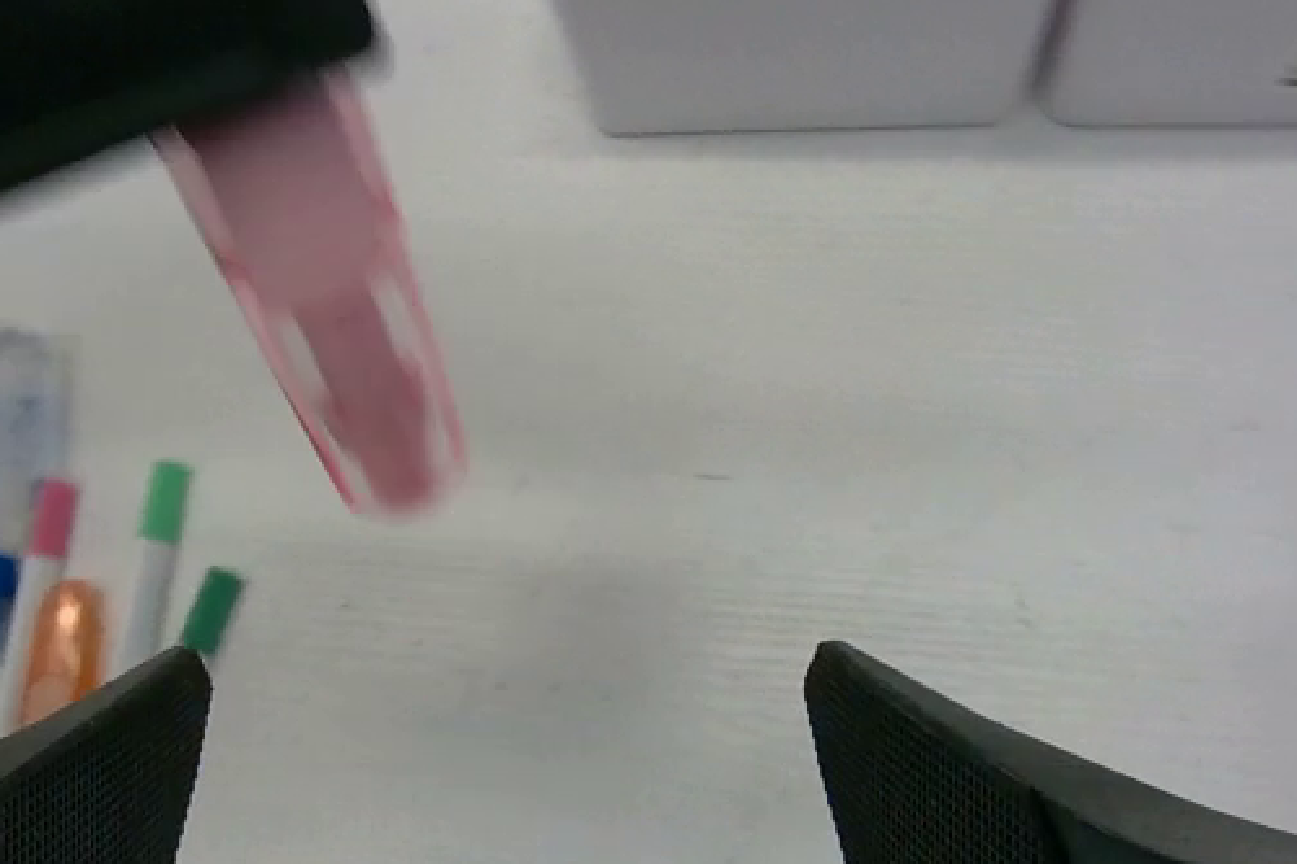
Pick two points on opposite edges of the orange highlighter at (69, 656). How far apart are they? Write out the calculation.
Actual size ≈ 2.7 cm
Endpoints: (29, 650), (103, 662)
Size in pixels = √((103 − 29)² + (662 − 650)²) = 75 px
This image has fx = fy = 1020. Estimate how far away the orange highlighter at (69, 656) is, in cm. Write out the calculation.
Depth = focal length × actual size ÷ size in pixels = 1020 × 2.7 ÷ 75 = 36.7 cm
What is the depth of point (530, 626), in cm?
32.6
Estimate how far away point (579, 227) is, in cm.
36.1
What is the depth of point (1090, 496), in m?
0.291
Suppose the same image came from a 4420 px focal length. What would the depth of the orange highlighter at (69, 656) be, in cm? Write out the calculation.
Depth = focal length × actual size ÷ size in pixels = 4420 × 2.7 ÷ 75 = 159.1 cm
